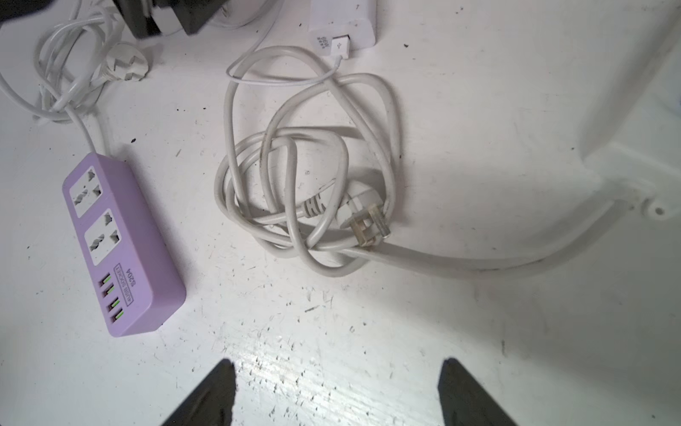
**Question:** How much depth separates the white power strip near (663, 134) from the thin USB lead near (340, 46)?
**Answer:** by 8.3 cm

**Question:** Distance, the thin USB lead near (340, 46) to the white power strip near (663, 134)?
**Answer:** About 19.9 cm.

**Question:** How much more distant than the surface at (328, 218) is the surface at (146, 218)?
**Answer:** Estimated 8.4 cm.

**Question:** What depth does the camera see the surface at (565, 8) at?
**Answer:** 18.8 cm, roughly.

